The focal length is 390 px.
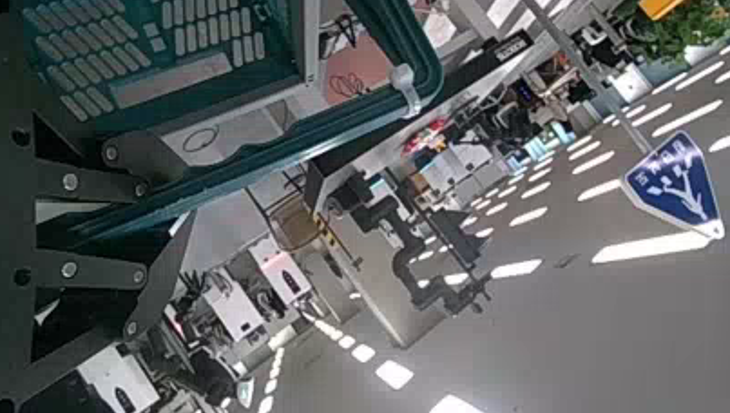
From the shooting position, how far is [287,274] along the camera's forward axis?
6.002 metres

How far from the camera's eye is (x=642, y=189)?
5.797ft

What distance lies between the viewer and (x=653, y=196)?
1.767m

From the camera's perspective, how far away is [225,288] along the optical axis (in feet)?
18.205

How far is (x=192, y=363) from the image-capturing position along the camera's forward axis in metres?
2.209

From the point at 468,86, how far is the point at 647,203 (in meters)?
0.974

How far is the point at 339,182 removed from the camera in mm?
1646

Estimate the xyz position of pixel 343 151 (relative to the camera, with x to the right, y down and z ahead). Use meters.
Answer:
(-0.081, -0.205, 1.464)

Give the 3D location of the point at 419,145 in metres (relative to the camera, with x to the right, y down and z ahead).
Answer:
(0.264, -0.296, 1.922)

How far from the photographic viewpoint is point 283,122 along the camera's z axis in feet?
6.075

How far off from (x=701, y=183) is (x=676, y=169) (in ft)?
0.431

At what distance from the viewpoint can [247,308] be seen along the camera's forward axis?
18.574 feet

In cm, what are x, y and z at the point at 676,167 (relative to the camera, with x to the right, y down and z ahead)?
(145.1, -18.2, 181.3)

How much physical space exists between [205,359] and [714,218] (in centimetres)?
272.5

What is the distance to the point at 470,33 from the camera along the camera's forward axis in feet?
5.854
